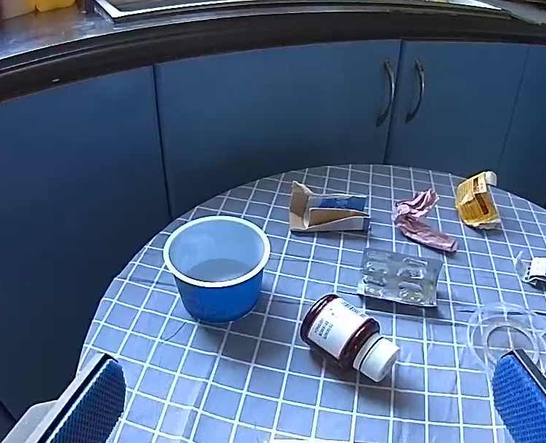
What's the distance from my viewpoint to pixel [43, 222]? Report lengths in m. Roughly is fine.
0.52 metres
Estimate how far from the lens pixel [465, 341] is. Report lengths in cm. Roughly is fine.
35 centimetres
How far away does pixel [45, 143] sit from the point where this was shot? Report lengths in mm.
469 millimetres
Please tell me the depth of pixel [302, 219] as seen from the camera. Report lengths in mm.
473 millimetres
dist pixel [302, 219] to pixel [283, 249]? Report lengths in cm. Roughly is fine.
5 centimetres
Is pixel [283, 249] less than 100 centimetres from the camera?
yes
